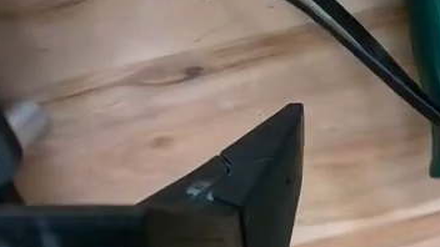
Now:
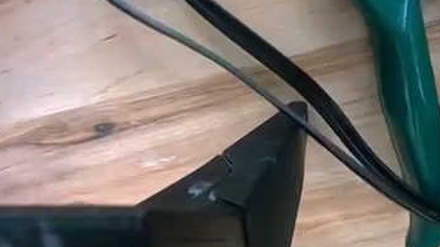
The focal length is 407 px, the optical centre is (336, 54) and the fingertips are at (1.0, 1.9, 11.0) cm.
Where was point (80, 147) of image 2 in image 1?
[172, 88]
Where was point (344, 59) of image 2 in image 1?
[387, 18]
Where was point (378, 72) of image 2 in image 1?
[412, 31]
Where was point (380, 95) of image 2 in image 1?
[414, 50]
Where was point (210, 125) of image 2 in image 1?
[276, 72]
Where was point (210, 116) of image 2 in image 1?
[277, 64]
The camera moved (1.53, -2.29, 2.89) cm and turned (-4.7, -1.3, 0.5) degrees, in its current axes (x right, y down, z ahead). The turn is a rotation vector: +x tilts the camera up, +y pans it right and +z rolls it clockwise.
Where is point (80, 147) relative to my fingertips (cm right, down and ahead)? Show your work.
In image 1: (172, 88)
Lens distortion: small
Without the rotation = (172, 88) rotated by (4.7, 1.3, -0.5) degrees = (183, 56)
Shift in x = 183 - 80 = 103 px
Pixels from centre = 183 - 336 = -153 px
Depth = (focal length * move right - pixels from centre * move ahead) / shift = (407 * 1.53 - (-153) * 2.89) / 103 = (622.71 - (-442.17)) / 103 = 1064.88 / 103 = 10.3 cm
Right of the camera = (x - centre x) * depth / focal length = (80 - 336) * 10.3 / 407 = -6.5 cm
Down from the camera = (y - centre y) * depth / focal length = (147 - 54) * 10.3 / 407 = 2.4 cm
Offset = (right, down, depth) - fingertips = (-6.5, 2.4, 10.3) - (1.0, 1.9, 11.0) = (-7.5, 0.5, -0.7) cm
Between the fingers? no
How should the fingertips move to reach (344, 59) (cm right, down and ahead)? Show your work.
In image 1: (387, 18)
Lens distortion: small
Without the rotation = (387, 18) rotated by (4.7, 1.3, -0.5) degrees = (397, -17)
Shift in y = -17 - 59 = -76 px
Pixels from centre = -17 - 54 = -71 px
Depth = (focal length * move down - pixels from centre * move ahead) / shift = (407 * (-2.29) - (-71) * 2.89) / (-76) = (-932.03 - (-205.19)) / (-76) = -726.84 / (-76) = 9.6 cm
Right of the camera = (x - centre x) * depth / focal length = (344 - 336) * 9.6 / 407 = 0.2 cm
Down from the camera = (y - centre y) * depth / focal length = (59 - 54) * 9.6 / 407 = 0.1 cm
Offset = (right, down, depth) - fingertips = (0.2, 0.1, 9.6) - (1.0, 1.9, 11.0) = (-0.8, -1.8, -1.4) cm
Between the fingers? no
